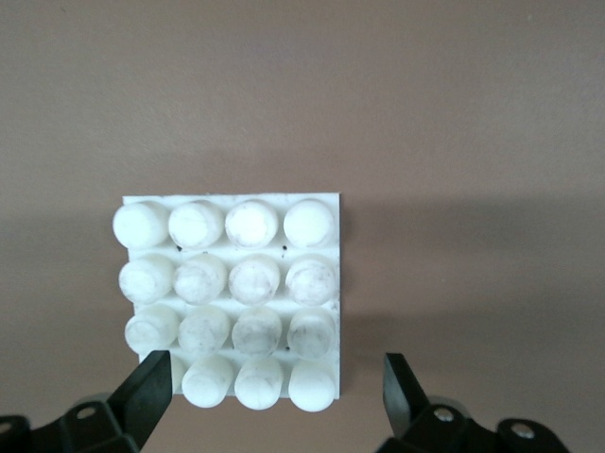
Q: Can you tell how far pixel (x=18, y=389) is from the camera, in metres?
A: 0.243
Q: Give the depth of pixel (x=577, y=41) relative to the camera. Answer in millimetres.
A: 187
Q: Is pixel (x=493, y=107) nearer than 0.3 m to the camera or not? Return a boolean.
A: true
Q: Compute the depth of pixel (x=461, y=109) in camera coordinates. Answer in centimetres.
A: 19.6
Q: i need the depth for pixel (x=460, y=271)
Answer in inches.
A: 8.2
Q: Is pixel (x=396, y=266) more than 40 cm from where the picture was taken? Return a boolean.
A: false
